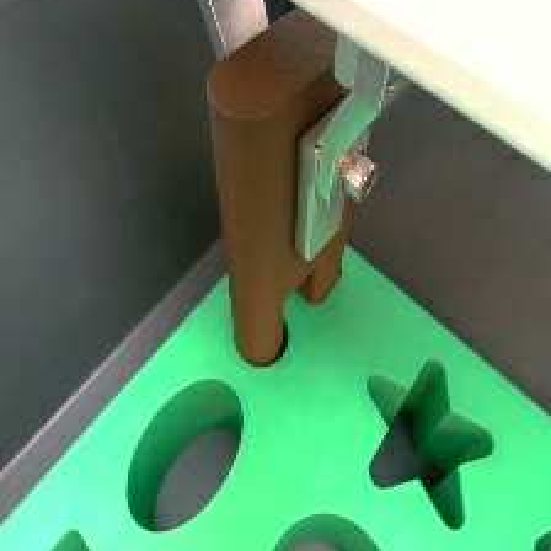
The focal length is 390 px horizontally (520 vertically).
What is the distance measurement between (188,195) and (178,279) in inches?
1.69

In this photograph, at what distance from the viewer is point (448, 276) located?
218 millimetres

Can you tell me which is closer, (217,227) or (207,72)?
(207,72)

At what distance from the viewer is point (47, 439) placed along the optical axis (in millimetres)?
210

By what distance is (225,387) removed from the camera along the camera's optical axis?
18.0 centimetres

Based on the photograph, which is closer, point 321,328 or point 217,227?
point 321,328

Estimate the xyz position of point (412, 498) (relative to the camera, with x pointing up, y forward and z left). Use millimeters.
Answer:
(-68, 156, -56)

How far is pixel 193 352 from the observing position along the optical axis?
0.183 meters

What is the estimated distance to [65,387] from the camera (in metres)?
0.217

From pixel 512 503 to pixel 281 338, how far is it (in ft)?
0.356

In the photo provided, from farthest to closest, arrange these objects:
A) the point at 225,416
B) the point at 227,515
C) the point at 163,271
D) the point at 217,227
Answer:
the point at 217,227 → the point at 163,271 → the point at 225,416 → the point at 227,515

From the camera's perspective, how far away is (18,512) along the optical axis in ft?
0.488

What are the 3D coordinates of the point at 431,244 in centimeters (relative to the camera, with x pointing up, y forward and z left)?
(1.3, 22.2, -9.0)

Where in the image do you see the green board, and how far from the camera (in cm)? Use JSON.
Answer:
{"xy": [333, 493], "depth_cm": 15.6}

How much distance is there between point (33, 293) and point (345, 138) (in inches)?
6.57

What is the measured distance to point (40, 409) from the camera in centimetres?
20.9

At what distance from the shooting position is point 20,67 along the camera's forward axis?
0.163m

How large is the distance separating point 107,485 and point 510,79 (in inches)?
6.55
